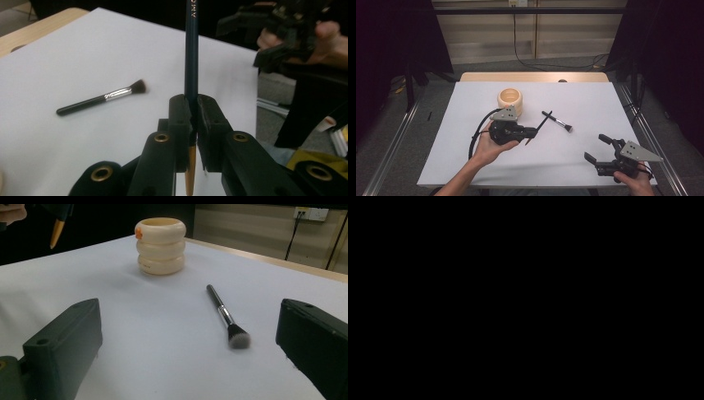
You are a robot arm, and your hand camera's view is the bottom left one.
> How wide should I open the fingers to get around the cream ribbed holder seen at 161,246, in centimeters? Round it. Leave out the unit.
10
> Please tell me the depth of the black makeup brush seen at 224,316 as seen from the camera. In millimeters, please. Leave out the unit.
288
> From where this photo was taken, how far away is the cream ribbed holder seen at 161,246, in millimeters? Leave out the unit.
396
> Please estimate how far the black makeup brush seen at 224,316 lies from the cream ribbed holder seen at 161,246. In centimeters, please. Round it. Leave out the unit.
19
